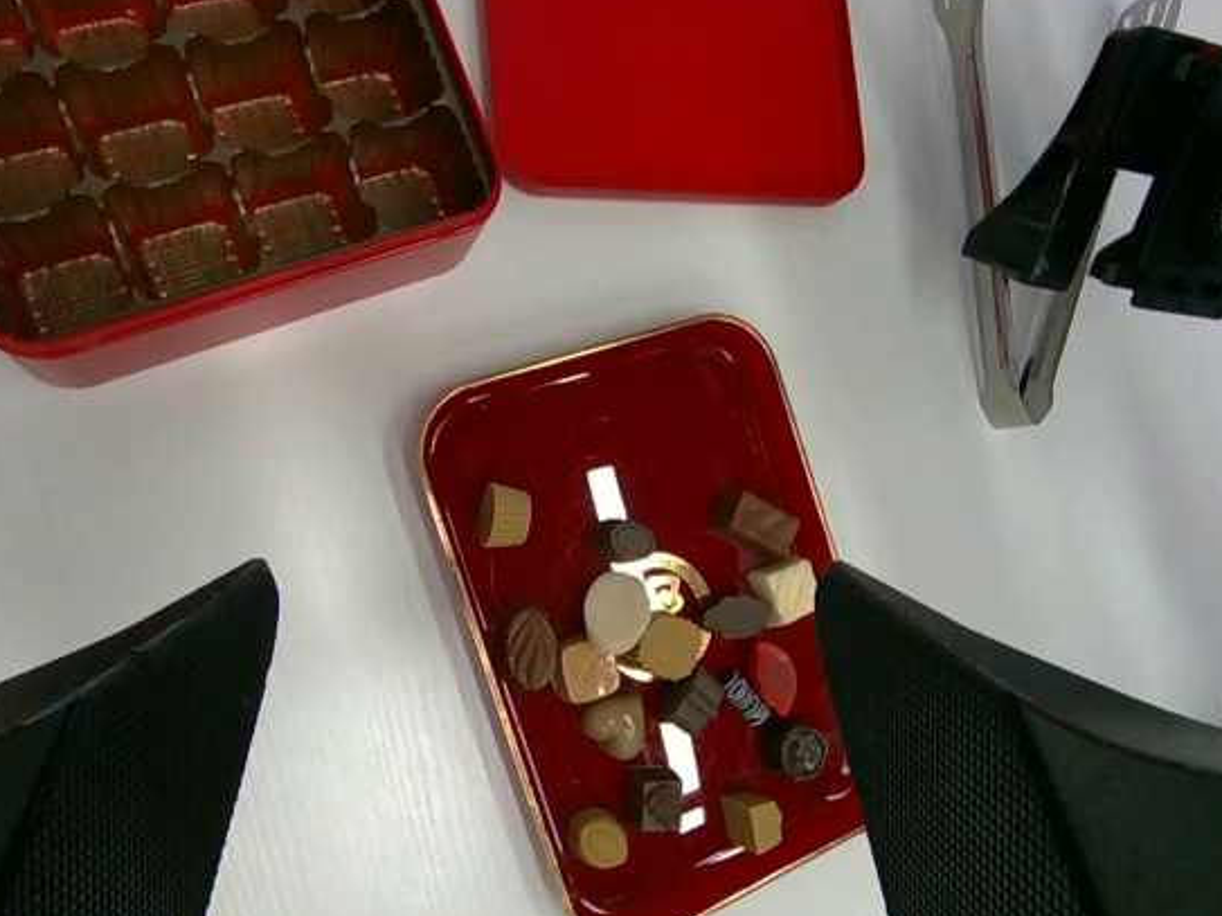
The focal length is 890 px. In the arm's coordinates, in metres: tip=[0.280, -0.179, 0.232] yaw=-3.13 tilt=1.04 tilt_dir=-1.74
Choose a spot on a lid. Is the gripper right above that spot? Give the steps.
Lid: at (680, 66)
Where the gripper would land: (389, 598)
Error right in the picture ≈ 0.124 m
Error up in the picture ≈ 0.245 m
Picture right, in the arm's axes = (cos(yaw), sin(yaw)) = (cos(-3.13), sin(-3.13)) = (-1.000, -0.012)
Picture up, in the arm's axes = (-sin(yaw), cos(yaw)) = (0.012, -1.000)
Move = error right × picture right + error up × picture up = 0.124 × (-1.000, -0.012) + 0.245 × (0.012, -1.000) = (-0.121, -0.246) m
Target = tip + move = (0.280, -0.179) + (-0.121, -0.246) = (0.159, -0.425) m
Distance to move = √((-0.121)² + (-0.246)²) = 0.274 m
Lined up (within 0.02 m)? 0.274 ≥ 0.02, so no
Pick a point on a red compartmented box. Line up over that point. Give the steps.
Red compartmented box: at (154, 133)
Where the gripper would land: (389, 598)
Error right in the picture ≈ -0.096 m
Error up in the picture ≈ 0.173 m
Picture right, in the arm's axes = (cos(yaw), sin(yaw)) = (cos(-3.13), sin(-3.13)) = (-1.000, -0.012)
Picture up, in the arm's axes = (-sin(yaw), cos(yaw)) = (0.012, -1.000)
Move = error right × picture right + error up × picture up = -0.096 × (-1.000, -0.012) + 0.173 × (0.012, -1.000) = (0.098, -0.172) m
Target = tip + move = (0.280, -0.179) + (0.098, -0.172) = (0.378, -0.351) m
Distance to move = √(0.098² + (-0.172)²) = 0.198 m
Lined up before moving (within 0.02 m)? 0.198 ≥ 0.02, so no
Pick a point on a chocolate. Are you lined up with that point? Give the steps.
Chocolate: at (746, 521)
Where the gripper would land: (389, 598)
Error right in the picture ≈ 0.150 m
Error up in the picture ≈ 0.033 m
Picture right, in the arm's axes = (cos(yaw), sin(yaw)) = (cos(-3.13), sin(-3.13)) = (-1.000, -0.012)
Picture up, in the arm's axes = (-sin(yaw), cos(yaw)) = (0.012, -1.000)
Move = error right × picture right + error up × picture up = 0.150 × (-1.000, -0.012) + 0.033 × (0.012, -1.000) = (-0.150, -0.035) m
Target = tip + move = (0.280, -0.179) + (-0.150, -0.035) = (0.130, -0.214) m
Distance to move = √((-0.150)² + (-0.035)²) = 0.154 m
Lined up (within 0.02 m)? 0.154 ≥ 0.02, so no
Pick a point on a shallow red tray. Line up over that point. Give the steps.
Shallow red tray: at (676, 410)
Where the gripper would land: (389, 598)
Error right in the picture ≈ 0.123 m
Error up in the picture ≈ 0.084 m
Picture right, in the arm's axes = (cos(yaw), sin(yaw)) = (cos(-3.13), sin(-3.13)) = (-1.000, -0.012)
Picture up, in the arm's axes = (-sin(yaw), cos(yaw)) = (0.012, -1.000)
Move = error right × picture right + error up × picture up = 0.123 × (-1.000, -0.012) + 0.084 × (0.012, -1.000) = (-0.122, -0.085) m
Target = tip + move = (0.280, -0.179) + (-0.122, -0.085) = (0.158, -0.264) m
Distance to move = √((-0.122)² + (-0.085)²) = 0.149 m
Lined up before moving (within 0.02 m)? 0.149 ≥ 0.02, so no
